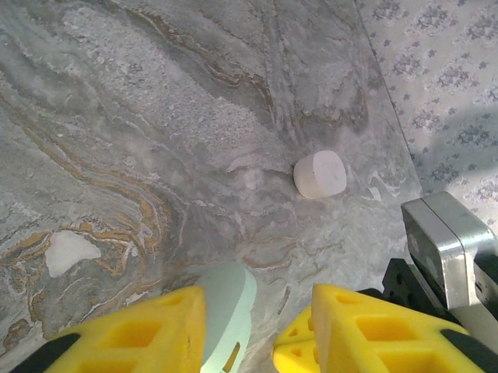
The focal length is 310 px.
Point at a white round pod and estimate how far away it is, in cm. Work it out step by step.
Location: (320, 171)
Endpoints: (312, 153), (326, 195)
Size in the image = √((326 - 312)² + (195 - 153)²) = 44 px
True size ≈ 3.8 cm
Depth = focal length × true size / size in the image = 310 × 3.8 / 44 = 26.8 cm
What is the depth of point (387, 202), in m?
0.426
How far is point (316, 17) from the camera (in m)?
0.403
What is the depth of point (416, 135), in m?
0.623
